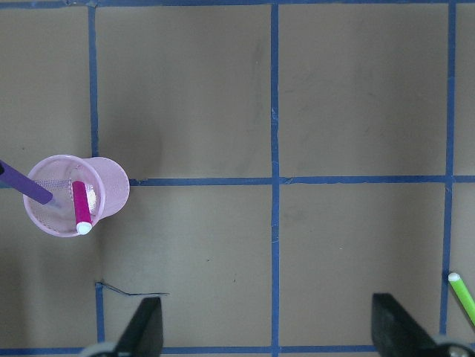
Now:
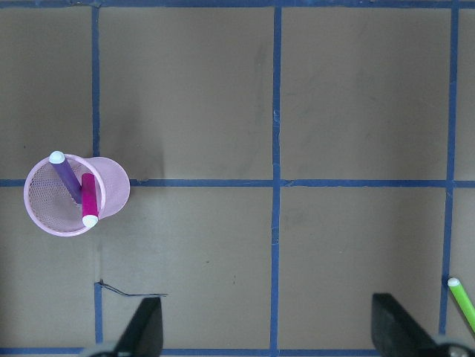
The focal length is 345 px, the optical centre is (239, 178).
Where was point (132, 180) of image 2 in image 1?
[131, 180]
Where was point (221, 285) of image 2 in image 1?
[222, 284]
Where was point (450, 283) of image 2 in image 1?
[450, 278]
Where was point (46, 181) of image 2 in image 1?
[45, 183]
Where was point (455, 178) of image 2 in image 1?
[454, 173]
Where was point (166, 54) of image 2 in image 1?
[163, 53]
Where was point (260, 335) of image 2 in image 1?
[261, 332]
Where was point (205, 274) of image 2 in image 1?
[206, 272]
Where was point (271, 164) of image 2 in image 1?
[270, 162]
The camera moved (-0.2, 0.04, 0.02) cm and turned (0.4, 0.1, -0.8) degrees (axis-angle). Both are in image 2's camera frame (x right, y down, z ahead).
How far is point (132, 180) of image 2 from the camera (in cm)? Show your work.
Same point in image 1: (131, 180)
Lens distortion: small
With the camera's turn undone = (131, 180) rotated by (-0.4, -0.1, 0.8) degrees = (130, 181)
Shift in x = 130 - 132 = -2 px, too small to triangulate
Depth ≈ 47.3 cm
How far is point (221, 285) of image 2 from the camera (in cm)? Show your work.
Same point in image 1: (222, 284)
Lens distortion: small
With the camera's turn undone = (222, 284) rotated by (-0.4, -0.1, 0.8) degrees = (220, 286)
Shift in x = 220 - 221 = -1 px, too small to triangulate
Depth ≈ 48.1 cm
